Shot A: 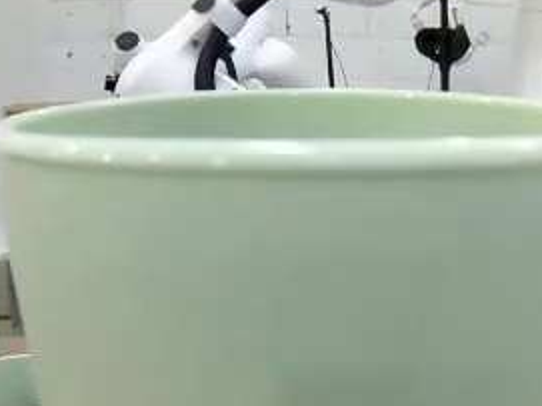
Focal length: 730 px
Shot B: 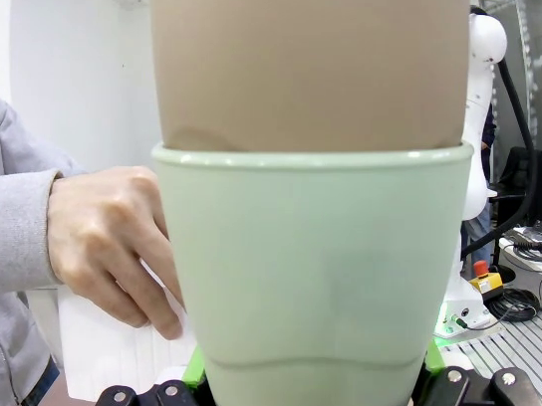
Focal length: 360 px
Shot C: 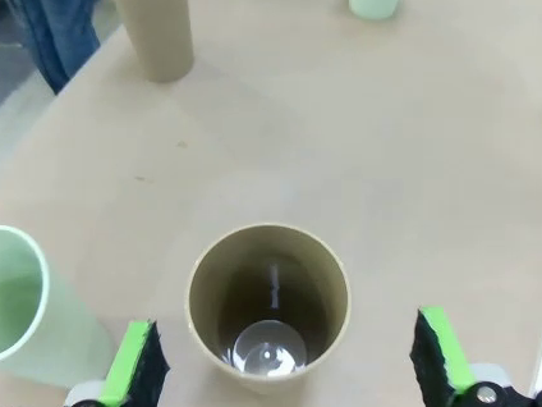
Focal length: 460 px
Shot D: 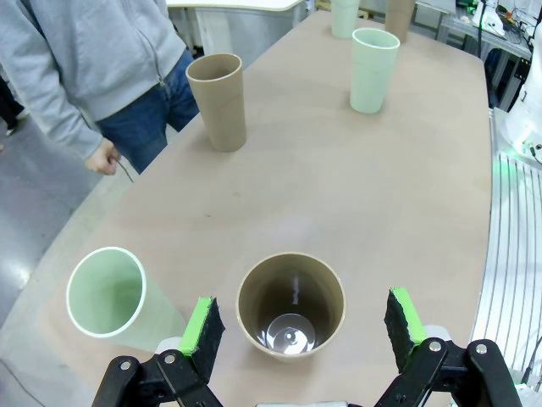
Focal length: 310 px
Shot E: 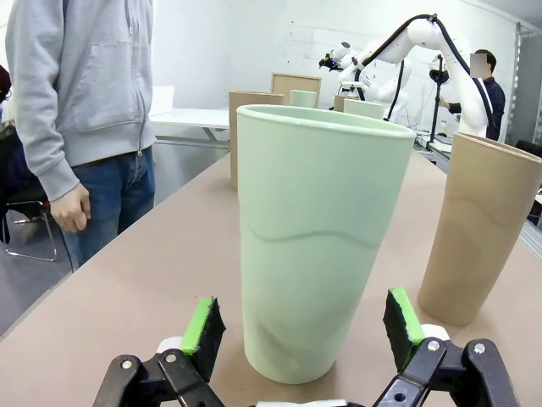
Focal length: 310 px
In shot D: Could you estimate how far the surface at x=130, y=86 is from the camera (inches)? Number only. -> 25.7
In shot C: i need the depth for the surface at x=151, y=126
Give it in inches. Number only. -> 19.6
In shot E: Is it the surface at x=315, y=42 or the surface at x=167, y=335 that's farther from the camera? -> surface at x=315, y=42
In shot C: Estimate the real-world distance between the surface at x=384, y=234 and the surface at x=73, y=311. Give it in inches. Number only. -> 11.2
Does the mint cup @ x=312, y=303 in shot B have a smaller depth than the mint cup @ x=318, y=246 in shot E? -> Yes.
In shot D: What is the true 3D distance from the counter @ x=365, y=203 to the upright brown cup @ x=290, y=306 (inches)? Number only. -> 8.4
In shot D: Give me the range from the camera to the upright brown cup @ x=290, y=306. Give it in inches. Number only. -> 13.7
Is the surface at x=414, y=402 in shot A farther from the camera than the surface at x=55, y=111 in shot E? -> No.
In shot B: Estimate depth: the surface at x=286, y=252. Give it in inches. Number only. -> 2.5
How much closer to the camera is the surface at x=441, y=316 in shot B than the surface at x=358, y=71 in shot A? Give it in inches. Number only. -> 102.4
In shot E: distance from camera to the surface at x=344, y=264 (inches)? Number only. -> 5.2
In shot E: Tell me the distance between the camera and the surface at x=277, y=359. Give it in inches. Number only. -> 6.6
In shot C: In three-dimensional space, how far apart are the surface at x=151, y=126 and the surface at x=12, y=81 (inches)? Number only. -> 67.5
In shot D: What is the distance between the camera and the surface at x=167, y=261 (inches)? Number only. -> 17.0
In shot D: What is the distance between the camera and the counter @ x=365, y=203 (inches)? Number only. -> 18.5
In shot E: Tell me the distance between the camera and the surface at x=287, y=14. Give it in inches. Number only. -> 122.9
